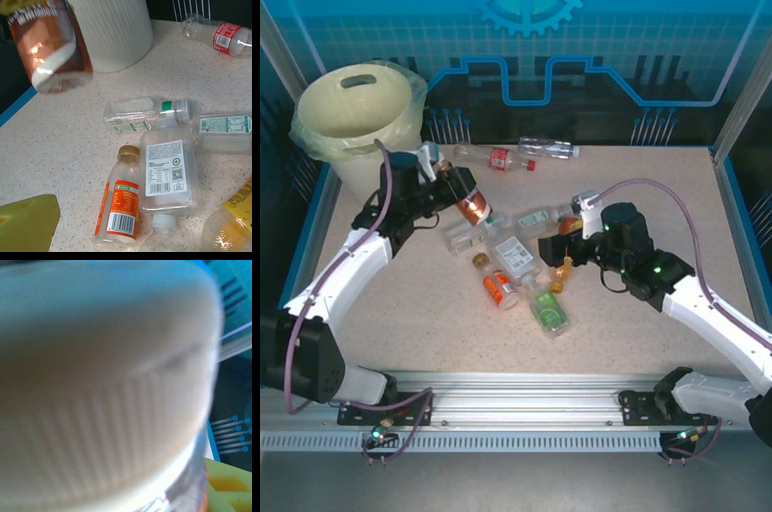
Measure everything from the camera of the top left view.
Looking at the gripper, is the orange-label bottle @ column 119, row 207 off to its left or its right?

Going by the photo, left.

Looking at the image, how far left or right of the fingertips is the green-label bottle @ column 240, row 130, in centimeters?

Close to 11.9 cm right.

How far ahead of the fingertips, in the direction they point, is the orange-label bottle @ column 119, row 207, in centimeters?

13.7 cm along the approach axis.

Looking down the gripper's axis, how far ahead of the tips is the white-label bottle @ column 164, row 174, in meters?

About 0.174 m, forward only.

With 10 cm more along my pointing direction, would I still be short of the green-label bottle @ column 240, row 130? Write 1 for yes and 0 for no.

1

